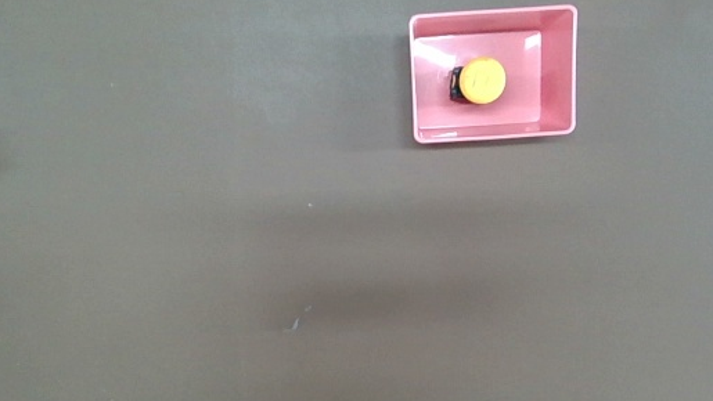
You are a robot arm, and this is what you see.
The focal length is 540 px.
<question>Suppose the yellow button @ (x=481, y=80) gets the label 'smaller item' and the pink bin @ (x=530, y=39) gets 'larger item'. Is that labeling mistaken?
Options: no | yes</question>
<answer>no</answer>
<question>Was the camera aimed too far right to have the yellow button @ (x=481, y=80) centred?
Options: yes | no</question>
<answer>no</answer>
